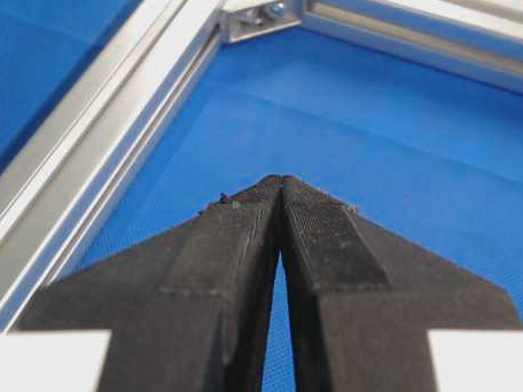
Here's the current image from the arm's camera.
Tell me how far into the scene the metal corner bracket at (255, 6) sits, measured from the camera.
~30.9 centimeters

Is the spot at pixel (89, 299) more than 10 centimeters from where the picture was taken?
Nope

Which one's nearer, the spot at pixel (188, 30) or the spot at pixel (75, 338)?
The spot at pixel (75, 338)

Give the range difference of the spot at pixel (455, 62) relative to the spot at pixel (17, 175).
~6.5 centimeters

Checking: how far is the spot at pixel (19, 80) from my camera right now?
~30.6 centimeters

